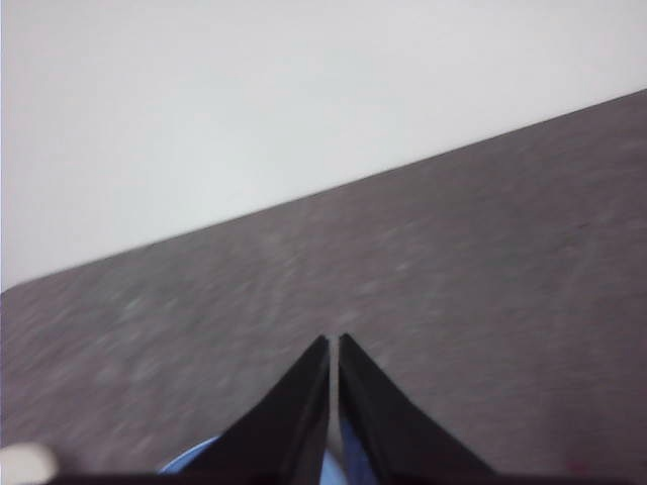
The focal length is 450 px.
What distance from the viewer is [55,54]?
685 millimetres

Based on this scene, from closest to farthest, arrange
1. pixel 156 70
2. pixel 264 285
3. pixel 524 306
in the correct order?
1. pixel 524 306
2. pixel 264 285
3. pixel 156 70

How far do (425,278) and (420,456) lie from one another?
1.365 ft

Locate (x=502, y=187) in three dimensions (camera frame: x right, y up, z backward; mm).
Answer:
(212, 67, -567)

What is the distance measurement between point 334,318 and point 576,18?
1.657 feet

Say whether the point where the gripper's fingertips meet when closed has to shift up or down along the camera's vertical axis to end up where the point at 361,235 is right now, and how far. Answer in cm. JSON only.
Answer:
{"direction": "up", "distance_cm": 3.7}

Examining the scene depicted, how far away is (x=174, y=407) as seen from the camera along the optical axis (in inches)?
17.79

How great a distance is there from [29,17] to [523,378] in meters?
0.79

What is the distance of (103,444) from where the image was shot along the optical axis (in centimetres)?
44.5

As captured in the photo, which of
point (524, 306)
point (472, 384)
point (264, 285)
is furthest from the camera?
point (264, 285)

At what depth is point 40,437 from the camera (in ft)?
1.60

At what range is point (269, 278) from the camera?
58.8 cm

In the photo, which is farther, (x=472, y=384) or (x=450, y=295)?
(x=450, y=295)

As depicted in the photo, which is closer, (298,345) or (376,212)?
(298,345)

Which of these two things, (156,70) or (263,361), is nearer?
(263,361)

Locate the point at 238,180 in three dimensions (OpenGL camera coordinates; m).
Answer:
(-0.159, 0.104, -0.775)

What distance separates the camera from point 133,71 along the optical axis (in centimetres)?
69.3

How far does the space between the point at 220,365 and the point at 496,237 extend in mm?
322

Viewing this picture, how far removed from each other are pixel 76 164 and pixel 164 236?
0.612ft

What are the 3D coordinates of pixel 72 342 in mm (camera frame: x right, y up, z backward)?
(-359, -140, -634)

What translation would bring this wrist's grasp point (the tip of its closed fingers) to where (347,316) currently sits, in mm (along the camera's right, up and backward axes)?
(15, -49, -347)

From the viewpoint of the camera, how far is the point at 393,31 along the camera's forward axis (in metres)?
0.64

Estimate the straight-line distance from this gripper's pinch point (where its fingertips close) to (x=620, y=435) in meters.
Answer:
0.26

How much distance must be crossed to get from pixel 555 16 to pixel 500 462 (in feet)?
1.85

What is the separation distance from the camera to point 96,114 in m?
0.73

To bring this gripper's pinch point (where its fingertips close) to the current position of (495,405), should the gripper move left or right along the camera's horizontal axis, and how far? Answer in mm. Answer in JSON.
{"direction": "right", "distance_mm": 117}

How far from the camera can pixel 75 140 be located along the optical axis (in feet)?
2.48
